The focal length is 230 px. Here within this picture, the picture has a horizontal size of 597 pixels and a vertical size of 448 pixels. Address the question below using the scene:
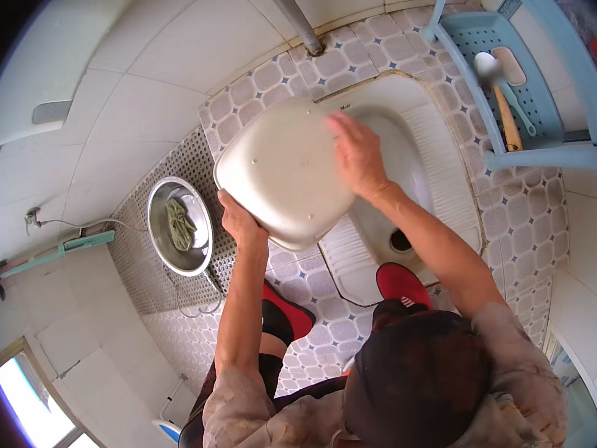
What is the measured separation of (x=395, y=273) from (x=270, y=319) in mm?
313

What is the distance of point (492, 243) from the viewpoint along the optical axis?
0.386m

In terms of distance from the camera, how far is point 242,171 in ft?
1.220

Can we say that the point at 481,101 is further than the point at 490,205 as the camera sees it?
No

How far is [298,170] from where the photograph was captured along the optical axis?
365 mm

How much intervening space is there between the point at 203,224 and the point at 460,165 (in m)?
0.765

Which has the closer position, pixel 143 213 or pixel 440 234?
pixel 440 234

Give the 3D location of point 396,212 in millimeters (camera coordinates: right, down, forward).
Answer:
(151, -18, 333)

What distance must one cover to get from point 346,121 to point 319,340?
0.551m

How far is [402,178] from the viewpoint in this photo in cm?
54.1

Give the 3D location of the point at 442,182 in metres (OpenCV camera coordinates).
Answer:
(0.304, -0.091, 0.414)

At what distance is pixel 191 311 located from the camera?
0.879 meters

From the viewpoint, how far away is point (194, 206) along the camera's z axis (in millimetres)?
724

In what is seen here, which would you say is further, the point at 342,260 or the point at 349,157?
the point at 342,260

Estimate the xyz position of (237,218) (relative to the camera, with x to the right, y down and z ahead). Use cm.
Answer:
(-10.6, -0.9, 39.0)

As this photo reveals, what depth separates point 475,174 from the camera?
1.232 feet

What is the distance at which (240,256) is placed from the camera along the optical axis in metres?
0.374

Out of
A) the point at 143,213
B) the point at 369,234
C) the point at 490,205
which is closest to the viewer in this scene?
the point at 490,205

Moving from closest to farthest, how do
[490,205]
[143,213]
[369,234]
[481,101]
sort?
1. [481,101]
2. [490,205]
3. [369,234]
4. [143,213]

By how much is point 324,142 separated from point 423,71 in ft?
0.975

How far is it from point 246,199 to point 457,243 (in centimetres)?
35.4

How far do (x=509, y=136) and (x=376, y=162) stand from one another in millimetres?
281

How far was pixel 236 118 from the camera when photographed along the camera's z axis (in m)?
0.525
